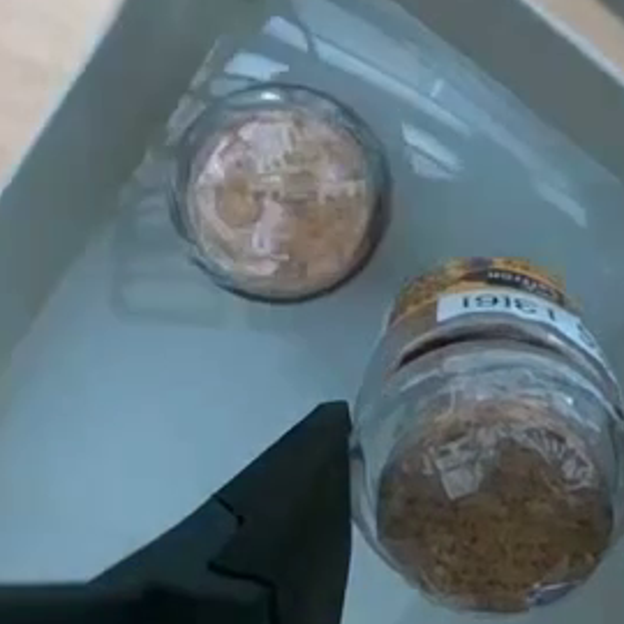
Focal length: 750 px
Find the true width of the round jar seen at column 283, row 174. Report lengths in cm.
3.6 centimeters

How far away from the viewer does the white bin seen at column 61, row 421 sit in cm?
18.9 centimeters

